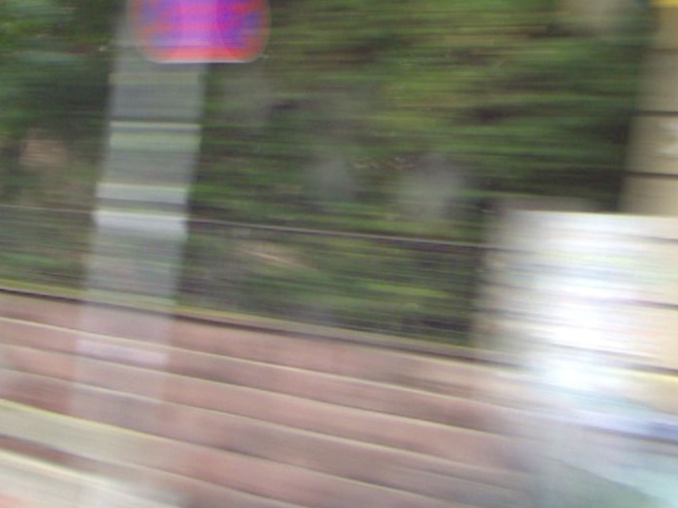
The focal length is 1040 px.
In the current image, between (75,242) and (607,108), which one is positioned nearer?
(607,108)

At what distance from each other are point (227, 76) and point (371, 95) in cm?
110

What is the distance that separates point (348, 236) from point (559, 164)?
4.47 ft

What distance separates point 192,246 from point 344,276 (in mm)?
1090

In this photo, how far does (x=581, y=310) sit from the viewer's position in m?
5.64

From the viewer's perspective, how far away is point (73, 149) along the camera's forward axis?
7.75 meters

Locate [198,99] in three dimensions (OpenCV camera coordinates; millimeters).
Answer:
(-995, -1035, 7258)

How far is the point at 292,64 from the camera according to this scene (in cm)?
722

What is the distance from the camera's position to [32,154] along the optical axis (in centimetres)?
895

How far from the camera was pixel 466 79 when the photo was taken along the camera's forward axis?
646 cm

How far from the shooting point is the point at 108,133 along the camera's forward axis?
7.79 metres

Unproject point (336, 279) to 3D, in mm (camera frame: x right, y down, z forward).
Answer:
(-26, 163, 6807)

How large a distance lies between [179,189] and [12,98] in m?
2.35

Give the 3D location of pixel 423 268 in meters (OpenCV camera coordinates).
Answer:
(0.55, 0.10, 7.10)

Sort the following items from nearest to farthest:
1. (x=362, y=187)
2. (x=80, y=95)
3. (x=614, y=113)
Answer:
(x=614, y=113)
(x=362, y=187)
(x=80, y=95)

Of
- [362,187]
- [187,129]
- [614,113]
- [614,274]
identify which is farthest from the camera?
[187,129]

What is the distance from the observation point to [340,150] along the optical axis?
694 cm

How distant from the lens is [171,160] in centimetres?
787

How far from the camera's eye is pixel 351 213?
6.88 metres

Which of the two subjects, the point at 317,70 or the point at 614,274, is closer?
the point at 614,274

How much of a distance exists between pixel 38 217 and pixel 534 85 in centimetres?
388

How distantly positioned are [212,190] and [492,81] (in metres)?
2.06

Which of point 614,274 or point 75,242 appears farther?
point 75,242
